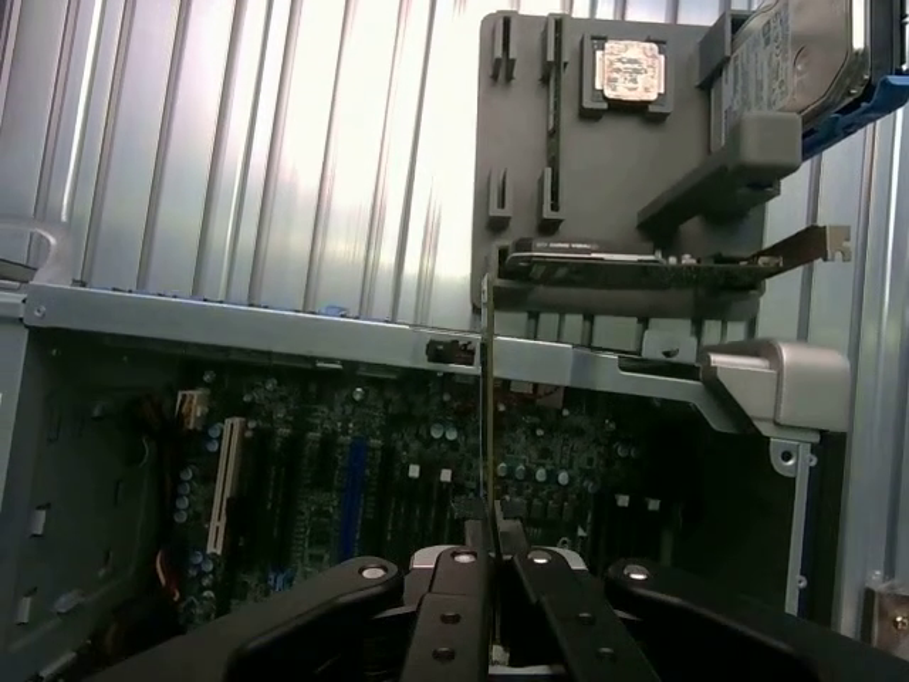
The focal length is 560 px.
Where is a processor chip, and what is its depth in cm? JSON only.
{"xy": [632, 71], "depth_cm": 39.2}
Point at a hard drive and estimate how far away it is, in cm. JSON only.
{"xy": [800, 60], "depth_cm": 30.0}
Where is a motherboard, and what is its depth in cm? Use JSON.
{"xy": [314, 468], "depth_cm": 36.9}
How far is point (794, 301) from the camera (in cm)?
40.9
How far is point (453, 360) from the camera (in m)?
0.228
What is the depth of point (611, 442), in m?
0.377
